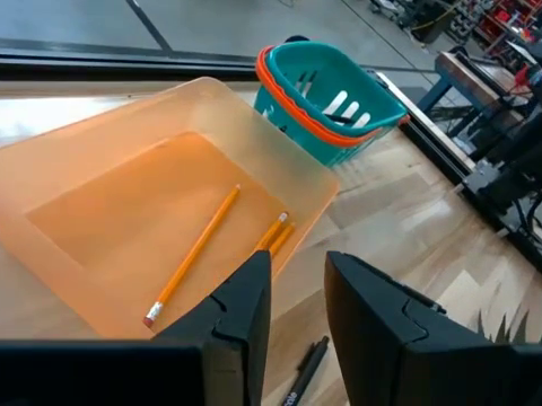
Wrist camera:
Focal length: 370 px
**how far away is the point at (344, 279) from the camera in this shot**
Its depth is about 8.4 centimetres.

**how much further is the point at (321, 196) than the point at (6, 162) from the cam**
Just about 16.4 centimetres.

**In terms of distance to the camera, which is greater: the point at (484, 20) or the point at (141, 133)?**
The point at (484, 20), by depth.

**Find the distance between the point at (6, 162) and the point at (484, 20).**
About 564.9 centimetres apart.

